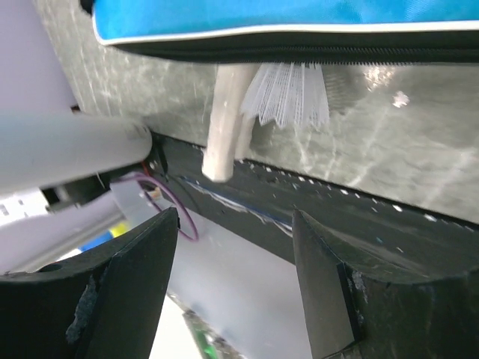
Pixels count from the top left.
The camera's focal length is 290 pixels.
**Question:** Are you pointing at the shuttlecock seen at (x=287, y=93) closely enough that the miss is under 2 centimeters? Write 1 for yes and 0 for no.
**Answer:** 0

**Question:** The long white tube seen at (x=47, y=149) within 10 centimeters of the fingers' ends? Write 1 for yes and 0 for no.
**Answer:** 0

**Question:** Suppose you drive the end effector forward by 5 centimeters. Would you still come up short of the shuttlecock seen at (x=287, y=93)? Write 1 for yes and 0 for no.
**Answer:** 1

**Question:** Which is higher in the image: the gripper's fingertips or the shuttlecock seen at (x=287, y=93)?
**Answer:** the shuttlecock seen at (x=287, y=93)

